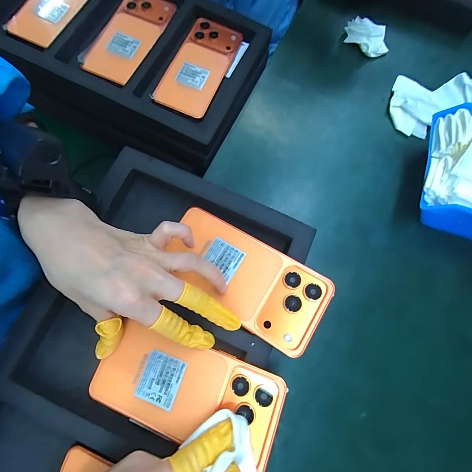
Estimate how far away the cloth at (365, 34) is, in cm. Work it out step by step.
Opposite edges: (343, 41), (384, 41)
Physical span across the line of sight ≈ 5.6 cm
Apparent span = 384 - 343 = 41 px
Focal length ≈ 260 px
Distance from the camera = focal length · physical span / apparent span = 260 · 5.6 / 41 = 35.5 cm
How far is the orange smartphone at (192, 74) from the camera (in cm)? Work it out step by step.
Opposite edges: (221, 25), (175, 110)
Physical span across the line of sight ≈ 14.2 cm
Apparent span = √((221 - 175)² + (110 - 25)²) = 97 px
Distance from the camera = focal length · physical span / apparent span = 260 · 14.2 / 97 = 38.1 cm
